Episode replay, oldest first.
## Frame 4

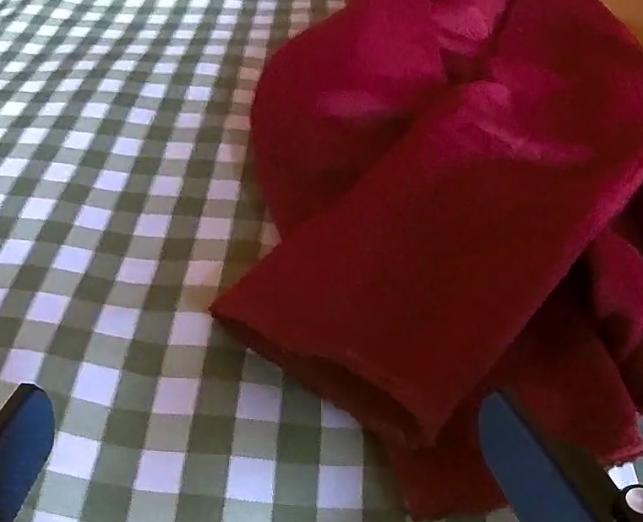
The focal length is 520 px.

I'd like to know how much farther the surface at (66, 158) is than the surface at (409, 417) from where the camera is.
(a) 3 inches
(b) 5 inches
a

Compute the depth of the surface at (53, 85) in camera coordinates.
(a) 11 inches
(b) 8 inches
a

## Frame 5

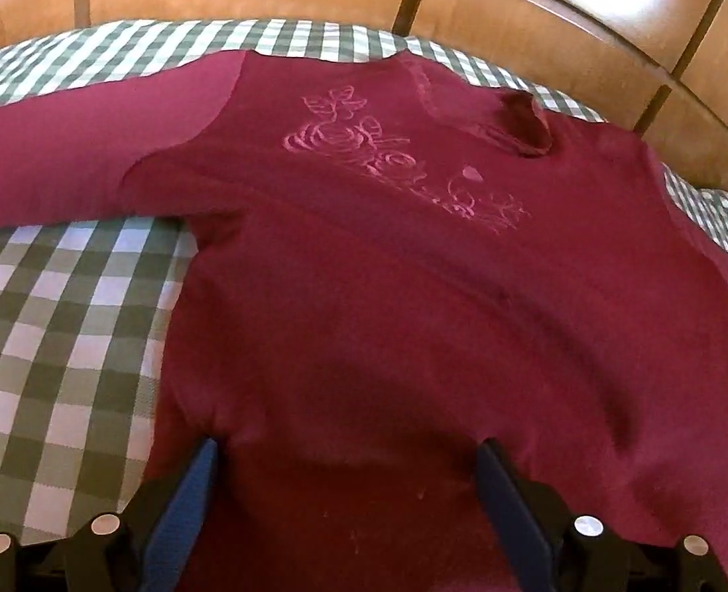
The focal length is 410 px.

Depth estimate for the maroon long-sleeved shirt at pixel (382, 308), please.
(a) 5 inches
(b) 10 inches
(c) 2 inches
a

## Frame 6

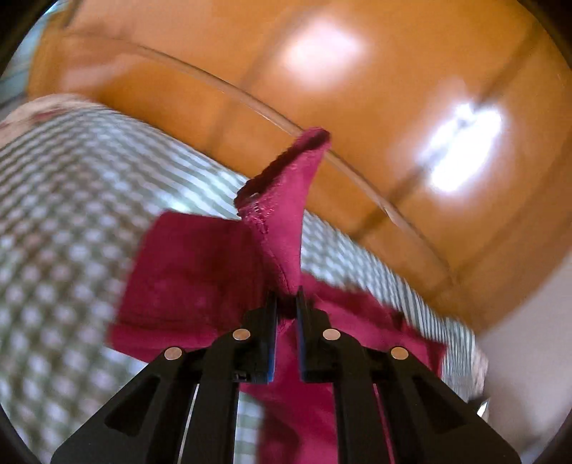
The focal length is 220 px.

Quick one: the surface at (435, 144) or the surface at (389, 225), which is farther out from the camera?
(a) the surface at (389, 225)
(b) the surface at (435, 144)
a

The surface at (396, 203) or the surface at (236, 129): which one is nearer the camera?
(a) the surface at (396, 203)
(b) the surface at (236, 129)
b

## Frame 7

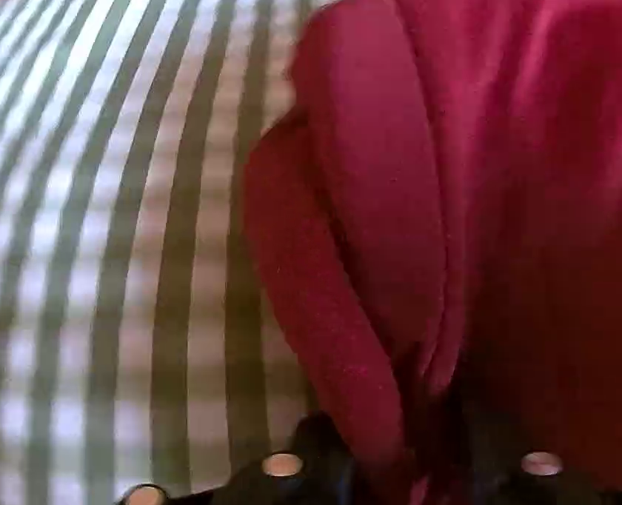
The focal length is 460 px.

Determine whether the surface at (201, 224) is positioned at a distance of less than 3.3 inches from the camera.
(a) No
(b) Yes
a

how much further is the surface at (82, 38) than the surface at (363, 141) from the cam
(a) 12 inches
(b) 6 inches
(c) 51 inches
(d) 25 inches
b

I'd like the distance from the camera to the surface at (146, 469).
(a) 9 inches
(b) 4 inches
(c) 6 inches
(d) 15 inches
c

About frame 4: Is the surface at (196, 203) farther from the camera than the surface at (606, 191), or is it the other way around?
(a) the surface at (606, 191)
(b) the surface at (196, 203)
b

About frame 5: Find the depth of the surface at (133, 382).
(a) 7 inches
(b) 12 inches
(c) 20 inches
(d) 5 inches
d

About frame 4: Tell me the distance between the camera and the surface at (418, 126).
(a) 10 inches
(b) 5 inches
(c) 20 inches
a

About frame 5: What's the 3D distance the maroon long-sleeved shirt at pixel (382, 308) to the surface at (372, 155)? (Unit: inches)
3 inches

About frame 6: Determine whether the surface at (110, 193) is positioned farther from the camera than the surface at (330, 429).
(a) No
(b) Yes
b

